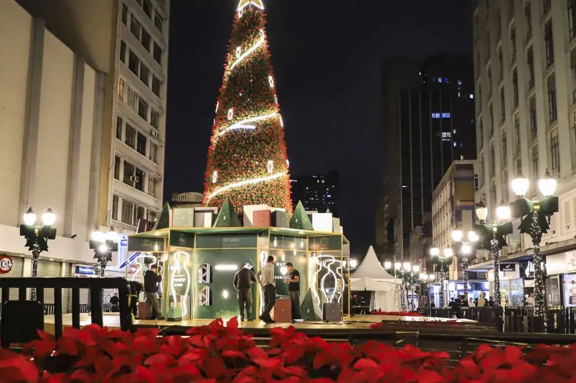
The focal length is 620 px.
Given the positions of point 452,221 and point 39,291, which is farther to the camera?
point 452,221

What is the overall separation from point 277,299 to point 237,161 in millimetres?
5003

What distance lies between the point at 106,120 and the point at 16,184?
13.7m

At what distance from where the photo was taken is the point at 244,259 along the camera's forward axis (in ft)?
63.5

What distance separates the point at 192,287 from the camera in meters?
19.6

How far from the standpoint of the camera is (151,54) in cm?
6097

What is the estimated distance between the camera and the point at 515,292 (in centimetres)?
4917

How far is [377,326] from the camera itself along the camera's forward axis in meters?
11.9

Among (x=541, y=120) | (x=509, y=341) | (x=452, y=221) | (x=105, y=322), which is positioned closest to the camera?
(x=509, y=341)

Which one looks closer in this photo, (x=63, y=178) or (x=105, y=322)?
(x=105, y=322)

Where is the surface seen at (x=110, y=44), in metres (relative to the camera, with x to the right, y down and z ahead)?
(-14.39, -11.87, 50.80)

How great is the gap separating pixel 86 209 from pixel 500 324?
33.9 meters

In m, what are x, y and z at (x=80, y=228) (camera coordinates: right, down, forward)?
(-14.96, 2.69, 45.01)

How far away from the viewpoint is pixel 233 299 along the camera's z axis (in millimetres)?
19549

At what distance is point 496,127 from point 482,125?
545 cm

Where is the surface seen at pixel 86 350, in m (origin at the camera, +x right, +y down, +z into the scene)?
(-0.93, 0.73, 2.86)

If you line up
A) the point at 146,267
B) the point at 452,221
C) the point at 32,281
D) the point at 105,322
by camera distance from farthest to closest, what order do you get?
the point at 452,221
the point at 146,267
the point at 105,322
the point at 32,281

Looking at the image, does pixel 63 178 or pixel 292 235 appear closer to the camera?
pixel 292 235

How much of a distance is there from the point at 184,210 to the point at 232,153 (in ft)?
8.57

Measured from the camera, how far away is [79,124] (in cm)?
4481

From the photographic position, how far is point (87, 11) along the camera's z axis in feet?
169

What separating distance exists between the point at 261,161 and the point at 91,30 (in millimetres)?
36228

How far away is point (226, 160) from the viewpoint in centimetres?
2056
